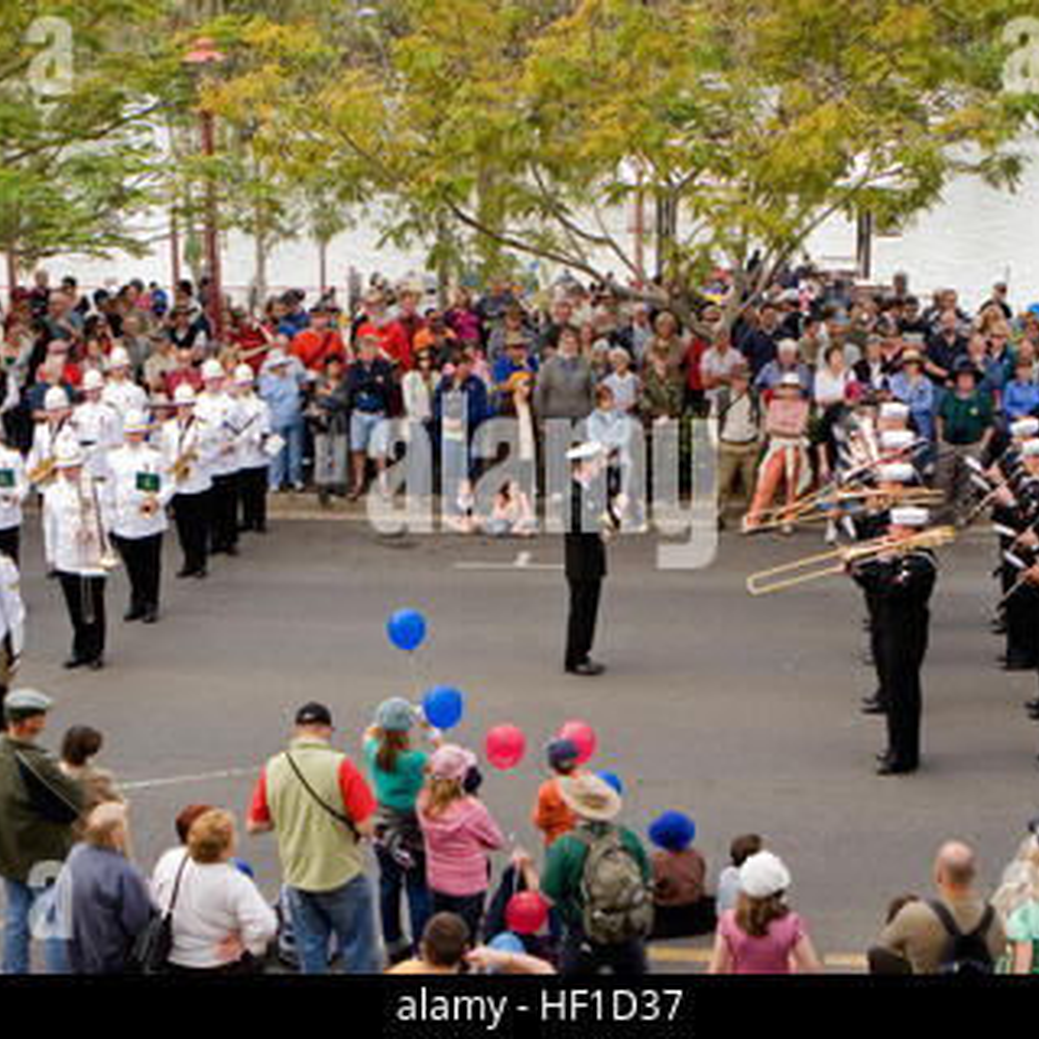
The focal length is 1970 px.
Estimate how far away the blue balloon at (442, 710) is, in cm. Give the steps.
Opposite edges: (442, 683), (442, 731)
Real span: about 24.1 cm
Apparent span = 731 - 683 = 48 px
Depth = focal length * real span / apparent span = 1970 * 24.1 / 48 = 989.1 cm
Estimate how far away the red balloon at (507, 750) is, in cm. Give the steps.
Opposite edges: (504, 722), (504, 771)
Real span: about 23.6 cm
Apparent span = 771 - 722 = 49 px
Depth = focal length * real span / apparent span = 1970 * 23.6 / 49 = 948.8 cm
